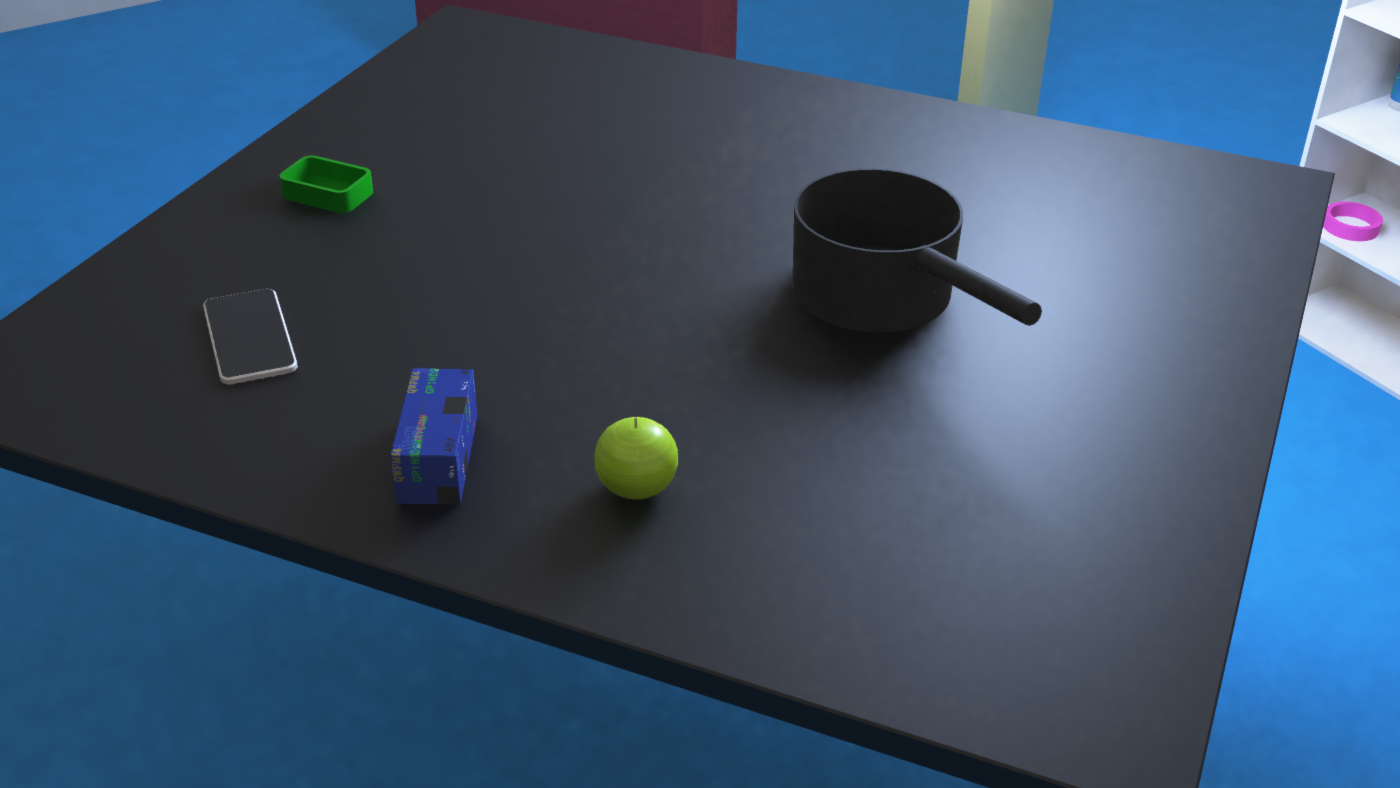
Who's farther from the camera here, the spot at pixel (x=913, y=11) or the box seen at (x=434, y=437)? spot at pixel (x=913, y=11)
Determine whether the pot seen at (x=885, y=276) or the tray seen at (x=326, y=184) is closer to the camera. pot
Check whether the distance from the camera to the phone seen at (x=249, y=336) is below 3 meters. Yes.
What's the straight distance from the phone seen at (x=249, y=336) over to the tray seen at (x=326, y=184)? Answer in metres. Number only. 0.32
